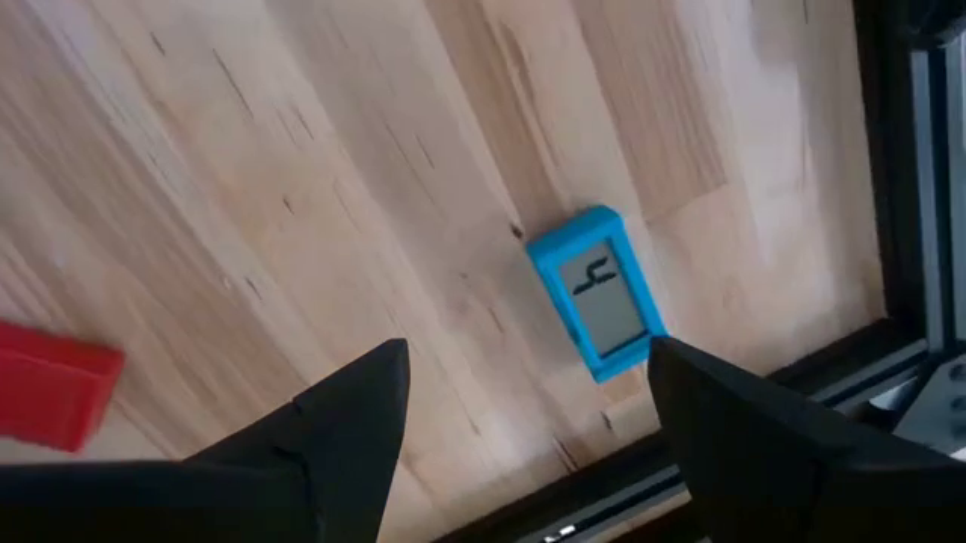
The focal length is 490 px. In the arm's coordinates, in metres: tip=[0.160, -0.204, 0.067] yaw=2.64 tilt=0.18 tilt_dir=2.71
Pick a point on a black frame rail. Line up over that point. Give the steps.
Black frame rail: at (891, 166)
Spot straight below the gripper: (485, 249)
Gap right in the picture ~ 0.161 m
Gap up in the picture ~ 0.029 m
Picture right, in the arm's axes = (cos(yaw), sin(yaw)) = (cos(2.64), sin(2.64)) = (-0.877, 0.481)
Picture up, in the arm's axes = (-sin(yaw), cos(yaw)) = (-0.481, -0.877)
Move = gap right * picture right + gap up * picture up = 0.161 * (-0.877, 0.481) + 0.029 * (-0.481, -0.877) = (-0.155, 0.052) m
Target = tip + move = (0.160, -0.204) + (-0.155, 0.052) = (0.005, -0.152) m
Length of the move = sqrt((-0.155)**2 + 0.052**2) = 0.163 m
Lined up before moving (within 0.02 m)? 0.163 >= 0.02, so no
